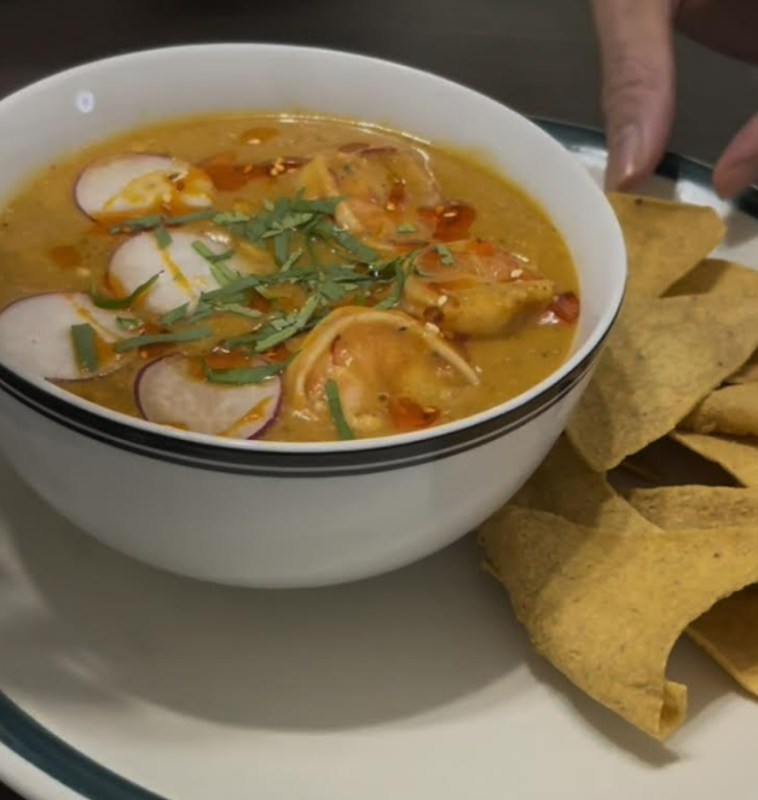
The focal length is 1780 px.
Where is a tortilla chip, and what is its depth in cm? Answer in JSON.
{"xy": [576, 492], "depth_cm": 41.9}
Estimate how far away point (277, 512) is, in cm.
34.9
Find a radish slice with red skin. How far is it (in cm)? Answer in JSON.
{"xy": [169, 267], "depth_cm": 41.5}
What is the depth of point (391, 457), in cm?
34.2
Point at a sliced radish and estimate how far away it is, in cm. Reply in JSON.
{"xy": [204, 400], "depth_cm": 37.7}
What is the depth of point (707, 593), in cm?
38.3
